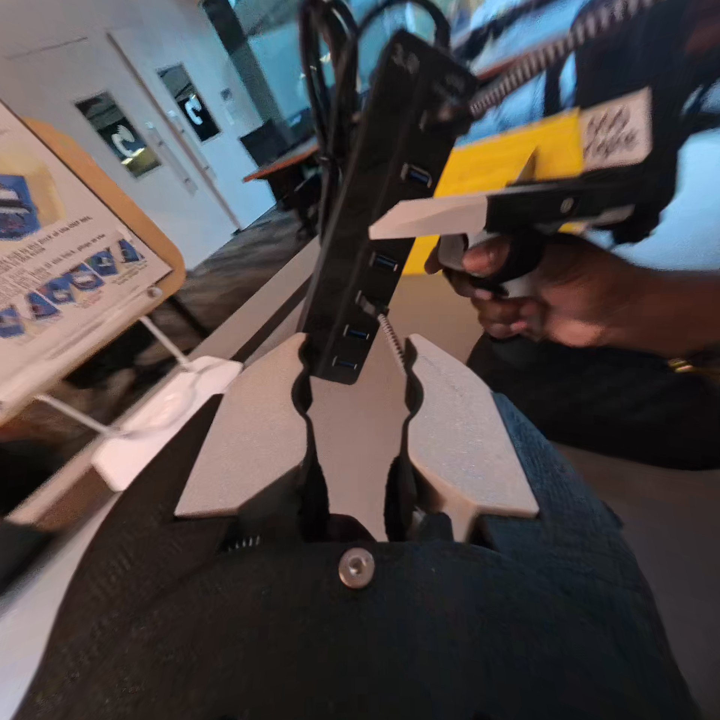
Q1. Find the distance between the hub @ 368,191 and the spot at pixel 330,344. Measure in centimeters. Just the number.
A1. 8

Q2. Estimate how far from the lens the hub @ 368,191 is. Measure in centimeters. Just the number.
A2. 15

Q3. Is the spot at pixel 389,2 nearer to the point the photo was taken from than the spot at pixel 73,504? True or false?
A3. True

Q4. How far from the camera would you say the spot at pixel 237,155 is? Measure in centimeters. Just the number.
A4. 465

